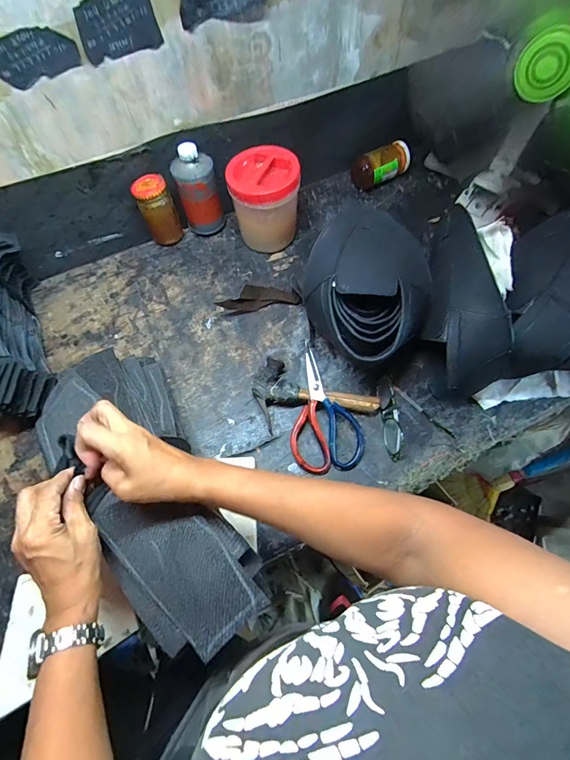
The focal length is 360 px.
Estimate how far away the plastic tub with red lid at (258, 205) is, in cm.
66.1
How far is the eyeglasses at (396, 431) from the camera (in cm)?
55.1
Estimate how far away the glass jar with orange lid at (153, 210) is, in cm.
67.8
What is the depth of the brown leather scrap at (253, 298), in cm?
64.2
